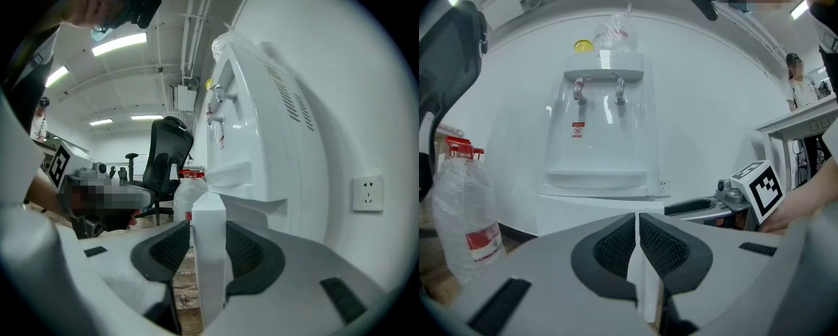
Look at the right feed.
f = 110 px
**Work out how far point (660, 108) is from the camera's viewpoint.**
56.0 cm

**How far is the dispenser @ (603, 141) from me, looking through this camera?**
27.6 cm

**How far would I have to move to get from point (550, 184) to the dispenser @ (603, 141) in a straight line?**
16.1 cm

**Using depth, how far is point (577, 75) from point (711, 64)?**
116.5 cm

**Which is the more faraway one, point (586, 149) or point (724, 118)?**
Point (724, 118)

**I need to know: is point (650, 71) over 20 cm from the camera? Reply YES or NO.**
YES

